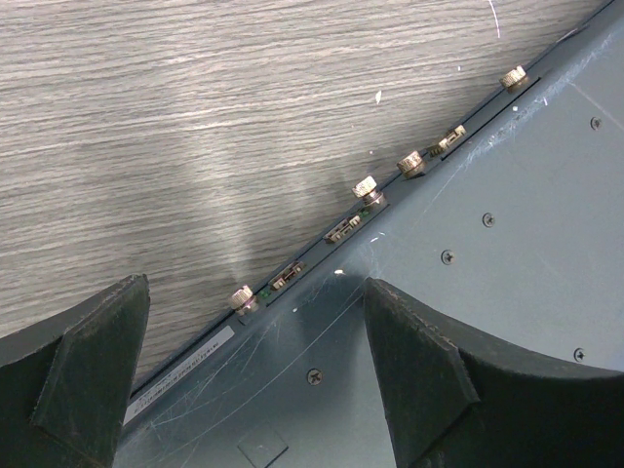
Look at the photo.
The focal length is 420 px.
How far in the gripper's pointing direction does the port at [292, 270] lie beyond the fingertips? Looks like 0.6 inches.
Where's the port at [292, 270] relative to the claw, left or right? I'm going with right.
